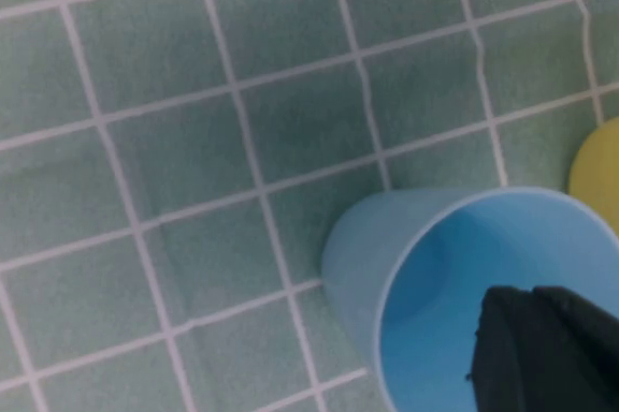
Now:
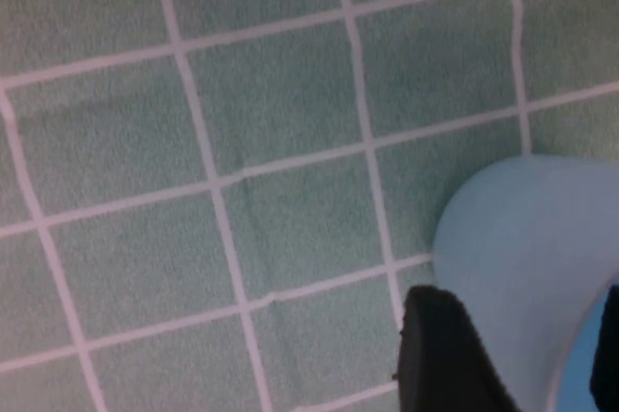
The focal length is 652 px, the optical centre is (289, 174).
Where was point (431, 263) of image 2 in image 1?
[322, 286]
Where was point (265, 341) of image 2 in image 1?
[187, 359]
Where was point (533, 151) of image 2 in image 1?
[393, 187]
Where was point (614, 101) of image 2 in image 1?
[450, 144]
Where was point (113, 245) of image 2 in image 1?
[53, 286]
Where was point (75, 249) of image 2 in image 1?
[22, 292]
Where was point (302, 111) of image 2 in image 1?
[204, 166]
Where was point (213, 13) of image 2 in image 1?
[127, 93]
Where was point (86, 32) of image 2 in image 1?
[25, 114]
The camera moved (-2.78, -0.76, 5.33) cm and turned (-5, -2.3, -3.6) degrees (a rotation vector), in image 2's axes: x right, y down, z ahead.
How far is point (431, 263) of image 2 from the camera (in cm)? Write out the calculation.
Same point in image 1: (322, 286)
Lens distortion: small
Corrected for the turn = (322, 286) rotated by (5, 2.3, 3.6) degrees = (343, 231)
Disparity in x = 343 - 431 = -88 px
Pixels from centre = 343 - 289 = 54 px
Depth = (focal length · move right - pixels from centre · move ahead) / disparity = (652 · (-2.78) - 54 · 5.33) / (-88) = (-1812.56 - 287.82) / (-88) = -2100.38 / (-88) = 23.9 cm
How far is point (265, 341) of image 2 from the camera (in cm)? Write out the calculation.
Same point in image 1: (187, 359)
Lens distortion: small
Corrected for the turn = (187, 359) rotated by (5, 2.3, 3.6) degrees = (206, 292)
Disparity in x = 206 - 265 = -59 px
Pixels from centre = 206 - 289 = -83 px
Depth = (focal length · move right - pixels from centre · move ahead) / disparity = (652 · (-2.78) - (-83) · 5.33) / (-59) = (-1812.56 - (-442.39)) / (-59) = -1370.17 / (-59) = 23.2 cm
